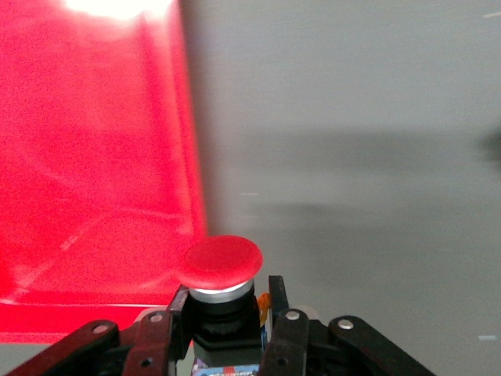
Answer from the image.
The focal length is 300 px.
Which is farther from the spot the photo was taken from, the red button or the red tray? Answer in a sentence. Answer: The red tray, it's more distant.
Can I get the width of the red button? Measure in cm. Tell me briefly. Answer: The red button: about 3.4 centimeters.
